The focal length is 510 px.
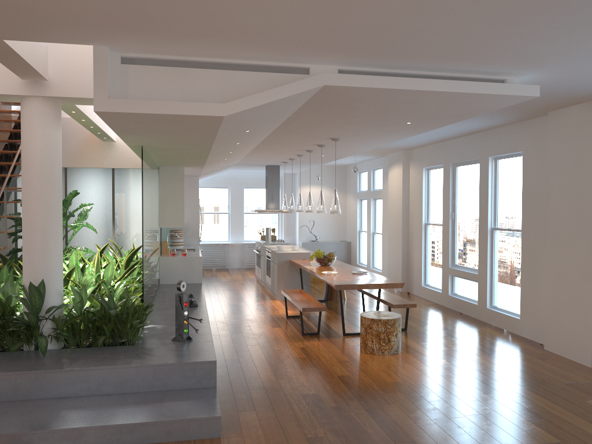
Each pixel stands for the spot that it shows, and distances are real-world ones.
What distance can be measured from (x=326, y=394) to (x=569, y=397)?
2.07m

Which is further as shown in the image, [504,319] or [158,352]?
[504,319]

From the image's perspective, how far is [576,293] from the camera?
17.7 ft

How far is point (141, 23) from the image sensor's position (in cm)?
303

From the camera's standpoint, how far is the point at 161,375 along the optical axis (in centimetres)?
410

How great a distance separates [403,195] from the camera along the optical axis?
979 cm

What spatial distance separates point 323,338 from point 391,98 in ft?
10.7

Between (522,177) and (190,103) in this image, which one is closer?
(190,103)

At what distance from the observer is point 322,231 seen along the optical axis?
1352 cm

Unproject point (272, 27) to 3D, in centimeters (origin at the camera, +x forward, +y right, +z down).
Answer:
(309, -14, -117)

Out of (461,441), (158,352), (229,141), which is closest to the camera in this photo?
(461,441)

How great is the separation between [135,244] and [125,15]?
6366mm

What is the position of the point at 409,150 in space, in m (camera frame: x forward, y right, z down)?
(9.75, 2.16, -1.36)

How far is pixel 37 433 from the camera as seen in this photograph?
11.0ft

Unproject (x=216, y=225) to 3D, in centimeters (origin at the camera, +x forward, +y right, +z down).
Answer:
(1359, -211, 10)

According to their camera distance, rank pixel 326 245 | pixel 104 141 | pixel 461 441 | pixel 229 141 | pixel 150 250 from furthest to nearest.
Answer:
pixel 326 245, pixel 104 141, pixel 150 250, pixel 229 141, pixel 461 441

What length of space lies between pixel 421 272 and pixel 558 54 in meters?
6.04

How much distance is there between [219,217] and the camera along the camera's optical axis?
44.6 feet

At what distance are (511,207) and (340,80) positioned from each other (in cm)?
408

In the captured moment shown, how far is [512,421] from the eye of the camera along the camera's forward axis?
3888 mm

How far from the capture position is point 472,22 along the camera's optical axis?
9.83ft

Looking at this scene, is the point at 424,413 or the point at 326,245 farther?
the point at 326,245

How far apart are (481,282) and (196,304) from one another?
4.03m
